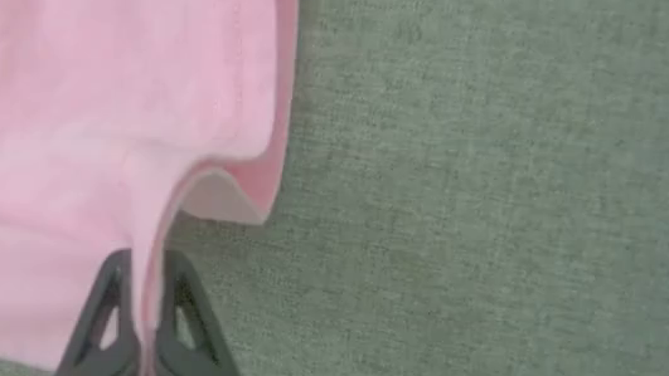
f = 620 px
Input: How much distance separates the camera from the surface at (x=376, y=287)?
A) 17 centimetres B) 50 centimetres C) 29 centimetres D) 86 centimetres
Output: A)
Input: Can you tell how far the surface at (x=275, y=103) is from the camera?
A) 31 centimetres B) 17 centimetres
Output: B)
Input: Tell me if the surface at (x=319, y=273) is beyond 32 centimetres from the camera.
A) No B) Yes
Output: A)
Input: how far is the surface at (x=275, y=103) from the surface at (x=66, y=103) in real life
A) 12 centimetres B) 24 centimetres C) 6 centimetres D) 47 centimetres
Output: C)
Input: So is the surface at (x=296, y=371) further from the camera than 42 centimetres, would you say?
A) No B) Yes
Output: A)
